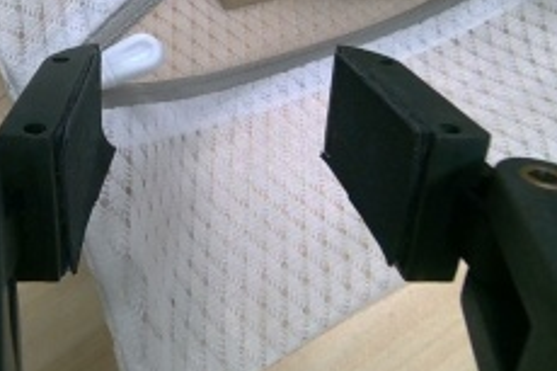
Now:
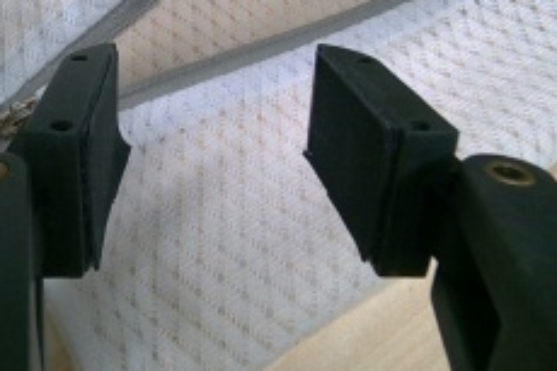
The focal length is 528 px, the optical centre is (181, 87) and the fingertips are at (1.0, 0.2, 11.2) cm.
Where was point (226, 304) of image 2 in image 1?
[246, 312]
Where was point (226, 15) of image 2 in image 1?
[224, 49]
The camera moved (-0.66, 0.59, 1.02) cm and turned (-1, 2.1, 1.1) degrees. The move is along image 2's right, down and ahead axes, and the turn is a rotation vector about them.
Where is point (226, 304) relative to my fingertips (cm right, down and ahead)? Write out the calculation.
Match in image 1: (246, 312)
Lens distortion: small
With the camera's turn undone = (246, 312) rotated by (1, -2.1, -1.1) degrees = (230, 299)
Disparity in y = 299 - 304 = -5 px, too small to triangulate
Estimated depth ≈ 13.1 cm
Right of the camera = (x - centre x) · depth / focal length = (226 - 181) · 13.1 / 528 = 1.1 cm
Down from the camera = (y - centre y) · depth / focal length = (304 - 87) · 13.1 / 528 = 5.4 cm
Offset = (right, down, depth) - fingertips = (1.1, 5.4, 13.1) - (1.0, 0.2, 11.2) = (0.1, 5.2, 1.9) cm
Is that point where the fingertips would close? no
